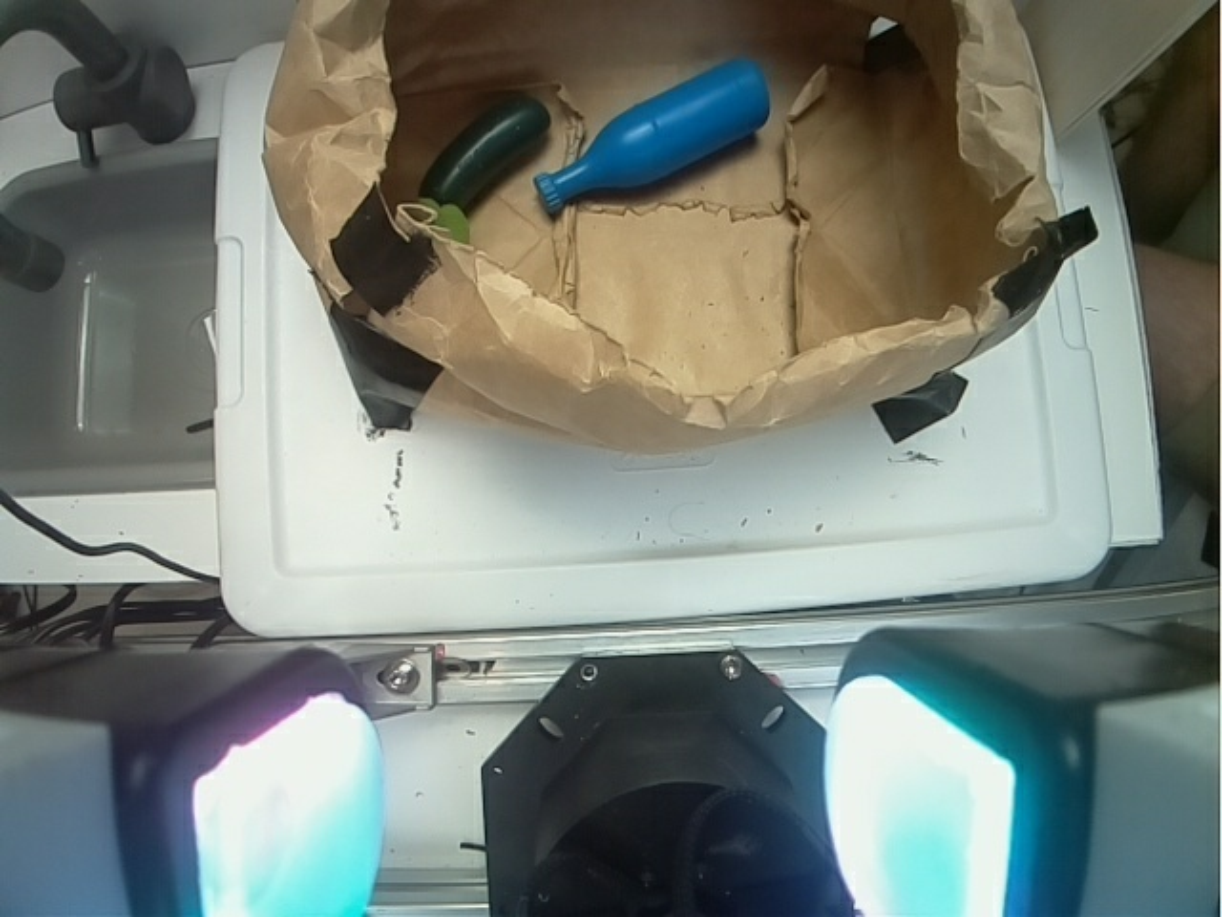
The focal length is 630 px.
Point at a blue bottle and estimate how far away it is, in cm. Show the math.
Pixel: (715, 109)
Endpoints: (540, 196), (766, 83)
Size in the image = √((766 - 540)² + (196 - 83)²) = 253 px
True size ≈ 11.0 cm
Distance = focal length × true size / size in the image = 630 × 11.0 / 253 = 27.4 cm
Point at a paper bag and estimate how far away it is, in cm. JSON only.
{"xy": [795, 281], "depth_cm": 28.5}
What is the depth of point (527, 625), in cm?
27.4
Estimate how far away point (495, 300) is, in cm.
16.3
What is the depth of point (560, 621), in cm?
27.4
